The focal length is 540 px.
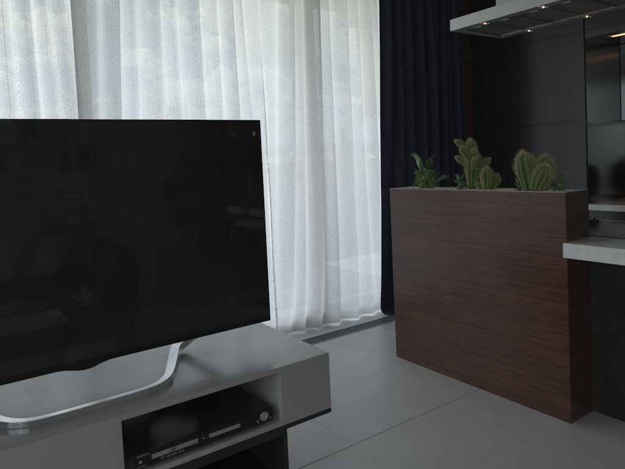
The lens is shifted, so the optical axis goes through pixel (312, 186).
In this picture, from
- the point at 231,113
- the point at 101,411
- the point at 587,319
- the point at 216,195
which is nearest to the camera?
the point at 101,411

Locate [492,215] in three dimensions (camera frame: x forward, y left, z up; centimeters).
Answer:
(249, -83, -13)

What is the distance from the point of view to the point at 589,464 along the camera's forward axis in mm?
1946

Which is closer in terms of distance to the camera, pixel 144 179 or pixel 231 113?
pixel 144 179

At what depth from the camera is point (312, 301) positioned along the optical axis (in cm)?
365

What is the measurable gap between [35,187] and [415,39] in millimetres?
3258

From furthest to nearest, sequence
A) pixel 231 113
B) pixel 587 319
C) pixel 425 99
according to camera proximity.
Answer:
1. pixel 425 99
2. pixel 231 113
3. pixel 587 319

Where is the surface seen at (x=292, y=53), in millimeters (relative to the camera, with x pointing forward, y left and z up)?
(3442, 131, 848)

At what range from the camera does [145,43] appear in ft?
9.79

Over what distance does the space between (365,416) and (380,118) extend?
2143 millimetres

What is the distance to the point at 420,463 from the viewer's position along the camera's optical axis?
2.00 meters

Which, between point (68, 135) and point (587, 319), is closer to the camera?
point (68, 135)

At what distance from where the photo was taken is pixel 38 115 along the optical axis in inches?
105

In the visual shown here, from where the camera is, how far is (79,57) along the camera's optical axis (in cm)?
277

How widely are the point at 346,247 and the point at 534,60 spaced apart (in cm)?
192

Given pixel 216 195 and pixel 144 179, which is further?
pixel 216 195

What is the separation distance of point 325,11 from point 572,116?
184 cm

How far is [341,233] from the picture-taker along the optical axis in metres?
3.81

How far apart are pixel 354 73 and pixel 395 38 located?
443 mm

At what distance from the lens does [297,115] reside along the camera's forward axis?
3564 mm

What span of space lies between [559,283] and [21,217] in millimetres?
2001

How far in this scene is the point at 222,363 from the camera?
1740 millimetres

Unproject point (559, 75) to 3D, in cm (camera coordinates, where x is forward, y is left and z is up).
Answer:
(376, -173, 77)
